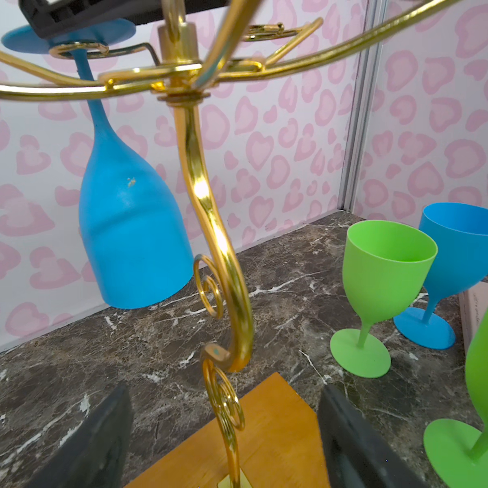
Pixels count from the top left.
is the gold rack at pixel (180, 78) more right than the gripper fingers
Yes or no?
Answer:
No.
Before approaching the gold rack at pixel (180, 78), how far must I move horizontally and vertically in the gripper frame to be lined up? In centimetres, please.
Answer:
1.2 to the left; 9.2 up
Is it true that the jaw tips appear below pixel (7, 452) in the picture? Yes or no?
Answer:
No.
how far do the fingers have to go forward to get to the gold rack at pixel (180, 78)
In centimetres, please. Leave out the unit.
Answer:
3.4
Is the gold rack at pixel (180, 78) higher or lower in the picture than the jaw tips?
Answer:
Higher.
